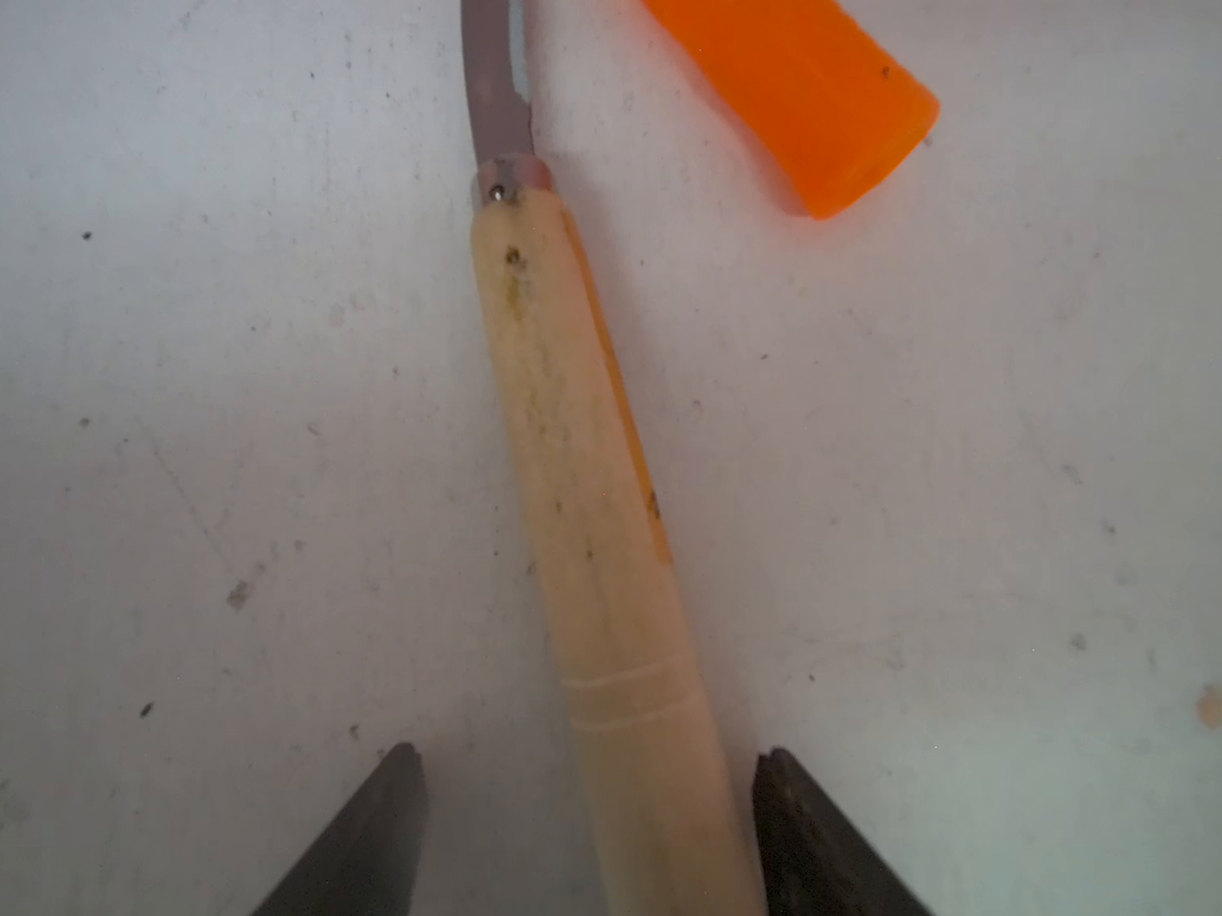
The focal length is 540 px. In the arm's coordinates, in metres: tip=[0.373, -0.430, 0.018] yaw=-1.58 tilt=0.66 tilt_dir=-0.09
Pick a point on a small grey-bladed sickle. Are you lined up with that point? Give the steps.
Small grey-bladed sickle: pixel (497, 74)
Going straight down, the gripper lands at: (582, 767)
Offset right in the image ≈ -0.018 m
Offset up in the image ≈ 0.133 m
Image right, in the arm's axes = (cos(yaw), sin(yaw)) = (cos(-1.58), sin(-1.58)) = (-0.009, -1.000)
Image up, in the arm's axes = (-sin(yaw), cos(yaw)) = (1.000, -0.009)
Move = offset right × image right + offset up × image up = -0.018 × (-0.009, -1.000) + 0.133 × (1.000, -0.009) = (0.133, 0.017) m
Target = tip + move = (0.373, -0.430) + (0.133, 0.017) = (0.506, -0.413) m
Length of the move = √(0.133² + 0.017²) = 0.134 m
Lined up (within 0.02 m)? 0.134 ≥ 0.02, so no
